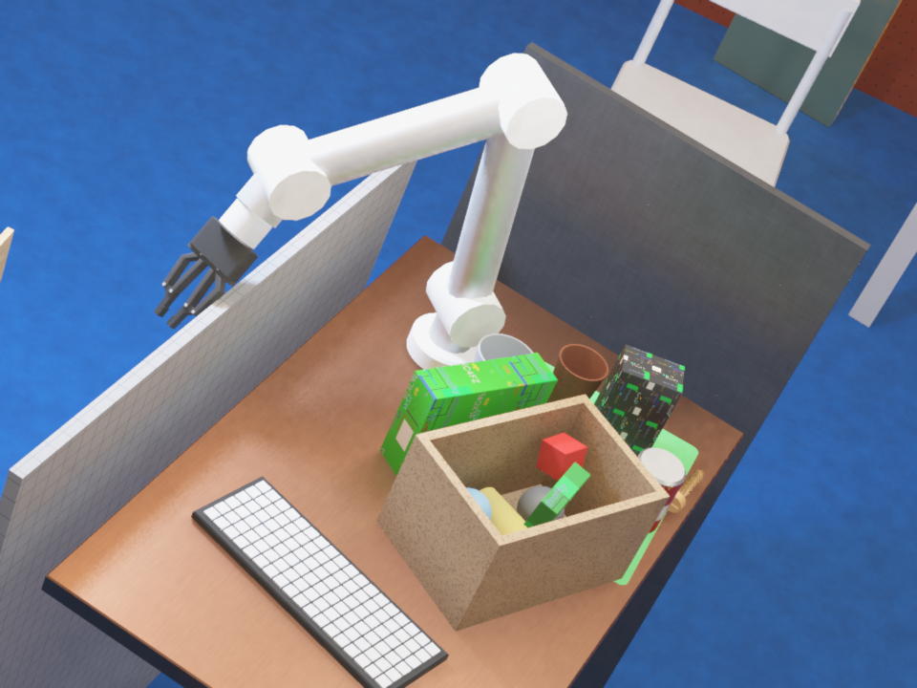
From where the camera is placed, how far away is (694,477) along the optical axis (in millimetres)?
3062

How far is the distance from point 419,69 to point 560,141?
2.232 meters

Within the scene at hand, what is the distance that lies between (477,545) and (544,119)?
1.902ft

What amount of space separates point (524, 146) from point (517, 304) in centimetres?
52.4

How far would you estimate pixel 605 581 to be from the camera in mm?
2852

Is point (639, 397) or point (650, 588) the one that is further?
point (650, 588)

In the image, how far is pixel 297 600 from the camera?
103.08 inches

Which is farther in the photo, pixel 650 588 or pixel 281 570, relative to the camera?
pixel 650 588

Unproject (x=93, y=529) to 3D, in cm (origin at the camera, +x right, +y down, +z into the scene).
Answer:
(-50.2, 25.5, 283.1)

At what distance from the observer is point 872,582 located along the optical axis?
14.956ft

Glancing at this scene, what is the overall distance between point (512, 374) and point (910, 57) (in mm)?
3624

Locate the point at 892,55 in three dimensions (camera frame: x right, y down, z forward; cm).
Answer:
(129.7, -86.1, 615.8)

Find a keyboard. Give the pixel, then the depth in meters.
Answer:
(320, 587), 2.649 meters

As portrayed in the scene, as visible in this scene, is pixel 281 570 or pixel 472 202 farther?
pixel 472 202

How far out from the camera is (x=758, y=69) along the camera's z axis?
237.10 inches

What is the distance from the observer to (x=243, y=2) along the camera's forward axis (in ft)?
17.851

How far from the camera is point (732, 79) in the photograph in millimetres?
6030

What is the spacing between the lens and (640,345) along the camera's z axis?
11.240 feet
